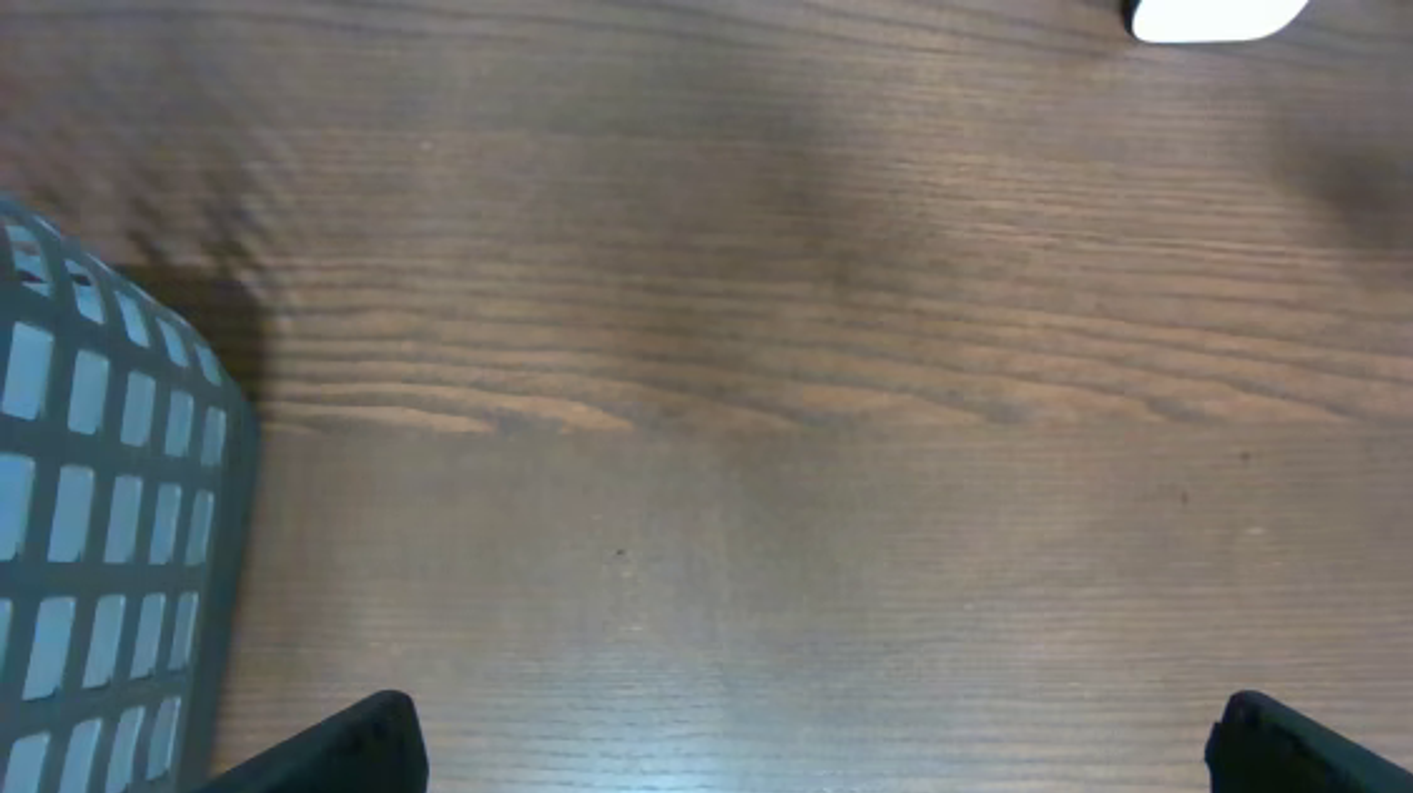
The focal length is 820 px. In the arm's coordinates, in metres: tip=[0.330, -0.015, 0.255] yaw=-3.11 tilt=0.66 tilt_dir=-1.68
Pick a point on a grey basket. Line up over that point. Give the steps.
Grey basket: at (126, 412)
Where the gripper would land: (740, 648)
Gap right in the image ≈ -0.194 m
Gap up in the image ≈ 0.073 m
Image right, in the arm's axes = (cos(yaw), sin(yaw)) = (cos(-3.11), sin(-3.11)) = (-1.000, -0.032)
Image up, in the arm's axes = (-sin(yaw), cos(yaw)) = (0.032, -1.000)
Move = gap right * image right + gap up * image up = -0.194 * (-1.000, -0.032) + 0.073 * (0.032, -1.000) = (0.196, -0.067) m
New position = tip + move = (0.330, -0.015) + (0.196, -0.067) = (0.526, -0.082) m
Length of the move = sqrt(0.196^2 + (-0.067)^2) = 0.207 m
Lined up already (within 0.02 m)? 0.207 >= 0.02, so no
